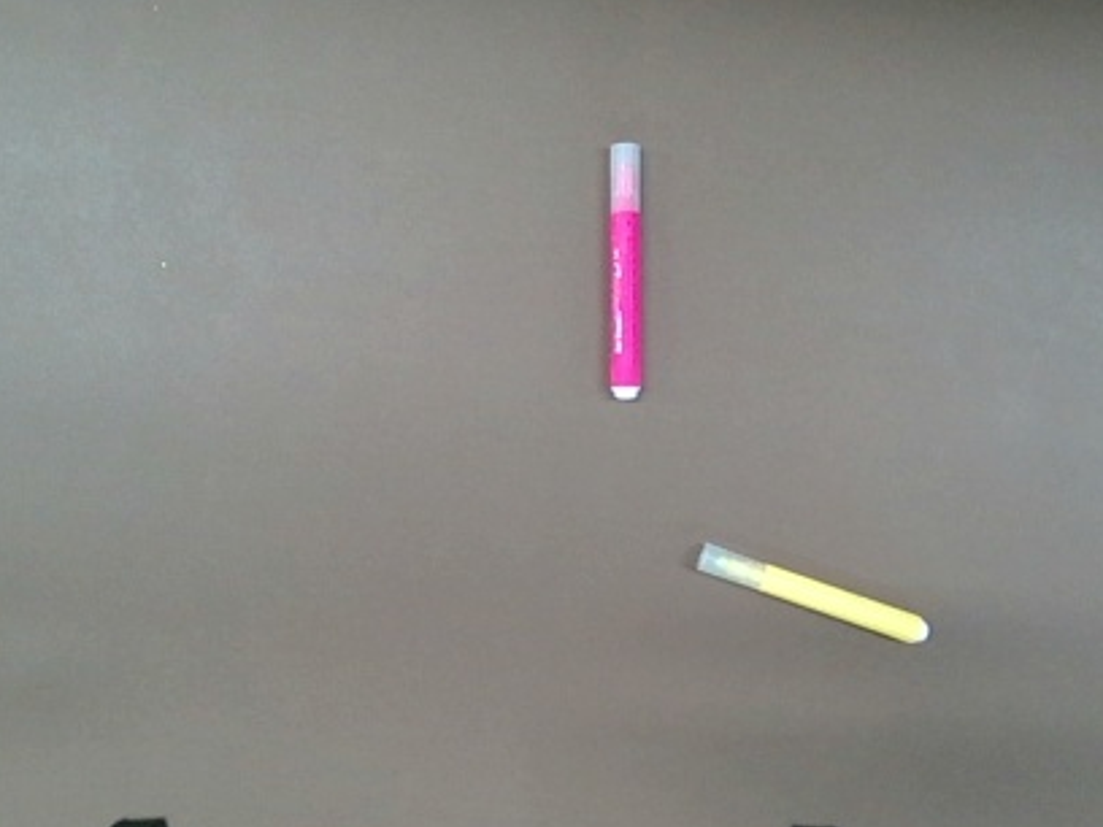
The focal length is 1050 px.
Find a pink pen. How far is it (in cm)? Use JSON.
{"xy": [623, 274], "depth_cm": 55.1}
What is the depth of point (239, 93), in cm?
54.4
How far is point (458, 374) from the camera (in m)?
0.559
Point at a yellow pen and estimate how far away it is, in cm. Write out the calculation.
Position in the image: (815, 598)
Edge pixels: (696, 555), (928, 635)
Span in pixels = √((928 - 696)² + (635 - 555)²) = 245 px
Actual span ≈ 13.5 cm
Depth = focal length × actual span / span in pixels = 1050 × 13.5 / 245 = 57.9 cm
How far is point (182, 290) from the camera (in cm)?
55.2
